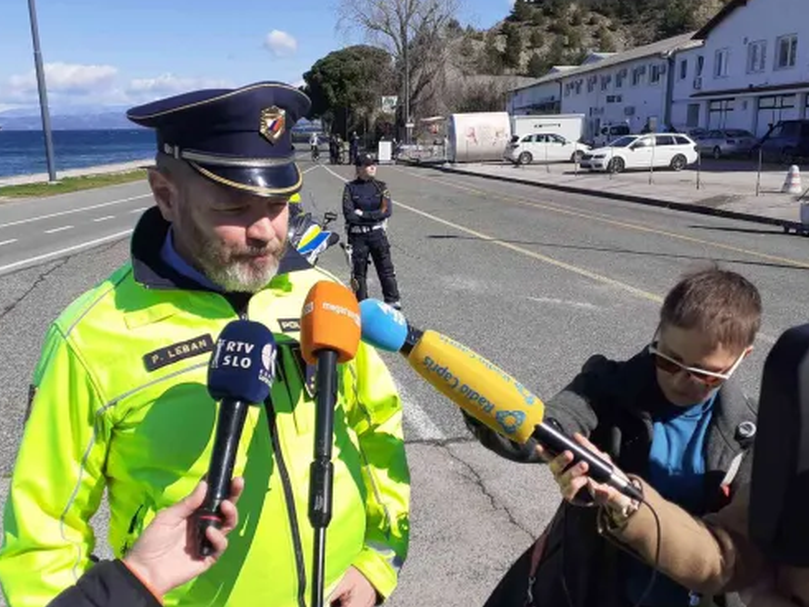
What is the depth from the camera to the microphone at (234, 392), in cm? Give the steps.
Edge pixels: (265, 325), (199, 549)
True size parallel to the image plane ≈ 26.4 cm
Size in the image = √((265 - 199)² + (549 - 325)²) = 234 px
Focal length ≈ 770 px
Depth = focal length × true size / size in the image = 770 × 26.4 / 234 = 86.9 cm
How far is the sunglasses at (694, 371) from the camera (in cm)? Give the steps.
Edge pixels: (647, 345), (745, 357)
True size parallel to the image plane ≈ 16.3 cm
Size in the image = √((745 - 647)² + (357 - 345)²) = 99 px
Depth = focal length × true size / size in the image = 770 × 16.3 / 99 = 126.8 cm
